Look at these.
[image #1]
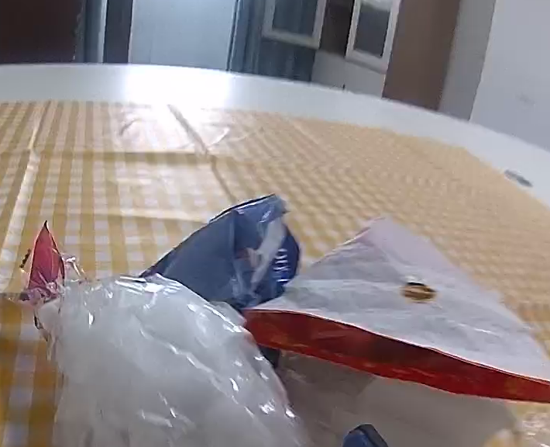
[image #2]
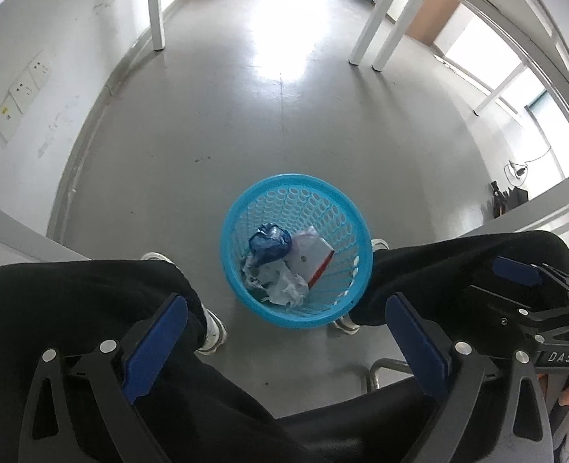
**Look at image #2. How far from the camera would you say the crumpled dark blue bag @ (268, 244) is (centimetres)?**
roughly 53.3 centimeters

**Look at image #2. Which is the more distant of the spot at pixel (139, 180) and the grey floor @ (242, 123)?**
the grey floor @ (242, 123)

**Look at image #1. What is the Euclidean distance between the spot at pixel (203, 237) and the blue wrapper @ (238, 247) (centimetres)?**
roughly 1.5 centimeters

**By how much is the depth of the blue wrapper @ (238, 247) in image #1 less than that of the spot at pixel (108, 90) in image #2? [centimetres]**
48.3 centimeters

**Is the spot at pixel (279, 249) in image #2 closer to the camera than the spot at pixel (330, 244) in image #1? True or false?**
false

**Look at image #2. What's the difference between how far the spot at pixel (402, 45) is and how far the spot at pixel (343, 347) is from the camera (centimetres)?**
roughly 80.6 centimeters

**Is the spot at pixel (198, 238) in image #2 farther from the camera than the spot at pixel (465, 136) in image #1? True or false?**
false

